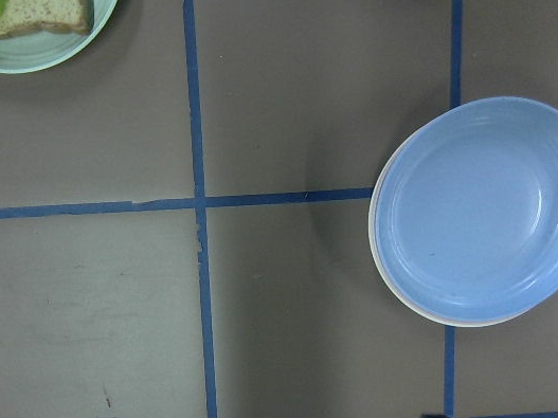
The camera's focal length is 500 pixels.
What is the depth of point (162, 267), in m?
0.48
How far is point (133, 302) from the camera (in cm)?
49.0
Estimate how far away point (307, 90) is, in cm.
45.5
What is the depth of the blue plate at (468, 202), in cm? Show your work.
True size ≈ 20.4 cm
Edge pixels: (466, 104), (466, 325)
Apparent size = 325 - 104 = 221 px
Distance from the camera = focal length * true size / apparent size = 500 * 20.4 / 221 = 46.2 cm
